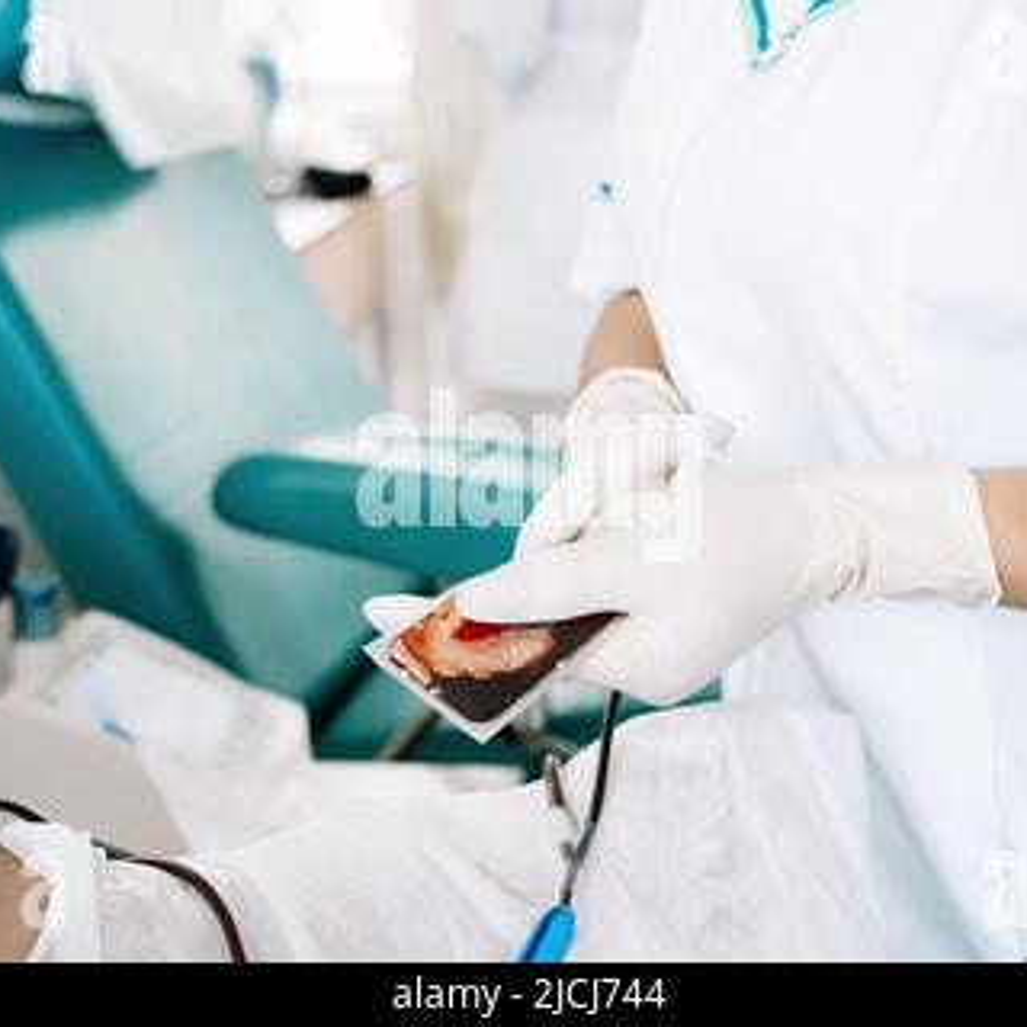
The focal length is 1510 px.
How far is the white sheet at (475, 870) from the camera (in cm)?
78.3
